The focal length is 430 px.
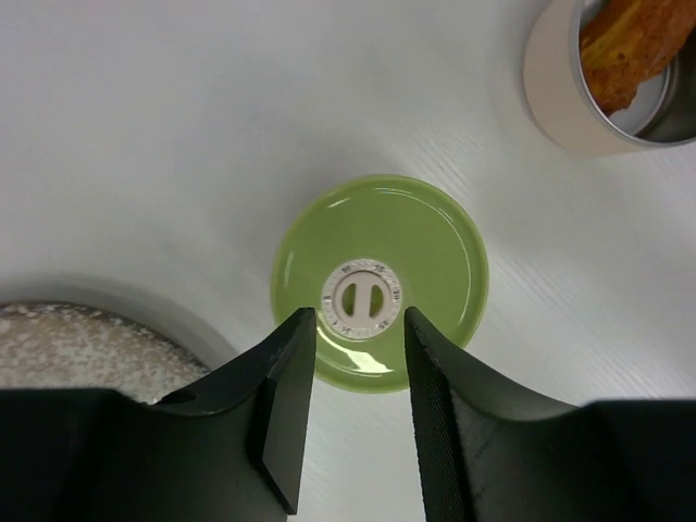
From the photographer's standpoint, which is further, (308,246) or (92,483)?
(308,246)

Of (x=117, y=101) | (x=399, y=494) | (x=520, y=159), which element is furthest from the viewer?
(x=399, y=494)

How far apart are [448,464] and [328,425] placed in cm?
25.0

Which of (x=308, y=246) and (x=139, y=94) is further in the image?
(x=139, y=94)

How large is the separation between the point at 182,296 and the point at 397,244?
15.2 cm

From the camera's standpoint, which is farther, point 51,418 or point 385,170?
point 385,170

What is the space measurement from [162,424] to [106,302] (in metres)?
0.27

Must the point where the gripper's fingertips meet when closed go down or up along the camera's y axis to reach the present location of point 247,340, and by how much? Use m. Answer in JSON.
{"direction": "down", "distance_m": 0.035}

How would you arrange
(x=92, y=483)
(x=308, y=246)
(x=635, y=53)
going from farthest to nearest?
(x=635, y=53), (x=308, y=246), (x=92, y=483)

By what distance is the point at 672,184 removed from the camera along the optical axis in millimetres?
306

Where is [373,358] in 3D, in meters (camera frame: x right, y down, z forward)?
(0.011, 0.051, 0.225)

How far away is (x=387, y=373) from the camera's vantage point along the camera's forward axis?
22.8cm

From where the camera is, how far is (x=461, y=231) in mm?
222

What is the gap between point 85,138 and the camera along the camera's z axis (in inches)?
10.24

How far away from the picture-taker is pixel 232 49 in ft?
0.86

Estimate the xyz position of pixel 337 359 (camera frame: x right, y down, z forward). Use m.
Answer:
(-0.008, 0.051, 0.223)

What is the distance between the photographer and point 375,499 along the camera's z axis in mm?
315

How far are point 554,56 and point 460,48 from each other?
0.06 m

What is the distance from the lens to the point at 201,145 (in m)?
0.27

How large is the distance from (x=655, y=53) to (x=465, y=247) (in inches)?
6.24

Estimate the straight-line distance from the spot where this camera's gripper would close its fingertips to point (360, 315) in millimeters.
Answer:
72

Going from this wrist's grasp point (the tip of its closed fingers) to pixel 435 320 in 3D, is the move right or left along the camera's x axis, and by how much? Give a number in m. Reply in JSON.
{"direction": "right", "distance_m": 0.043}

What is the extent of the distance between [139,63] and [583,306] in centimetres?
34.2

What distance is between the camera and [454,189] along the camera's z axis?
0.948 feet

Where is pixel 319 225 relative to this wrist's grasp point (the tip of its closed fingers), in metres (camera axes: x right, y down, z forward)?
(-0.018, -0.037, 0.061)

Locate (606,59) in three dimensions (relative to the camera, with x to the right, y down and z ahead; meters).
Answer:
(0.145, -0.116, 0.241)

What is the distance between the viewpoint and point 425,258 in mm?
222
